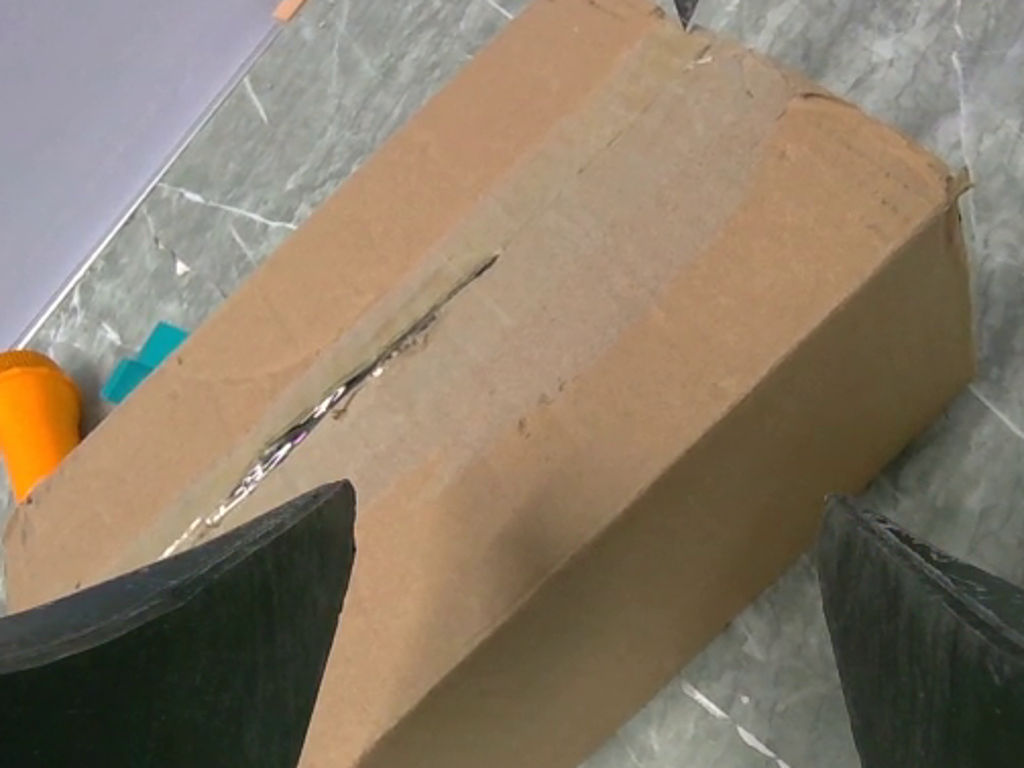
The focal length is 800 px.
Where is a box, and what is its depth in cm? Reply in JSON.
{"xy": [630, 306], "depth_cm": 19.4}
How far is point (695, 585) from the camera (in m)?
0.224
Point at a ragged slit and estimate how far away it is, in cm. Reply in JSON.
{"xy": [336, 400], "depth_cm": 22.1}
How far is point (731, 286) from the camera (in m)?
0.186
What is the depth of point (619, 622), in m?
0.210
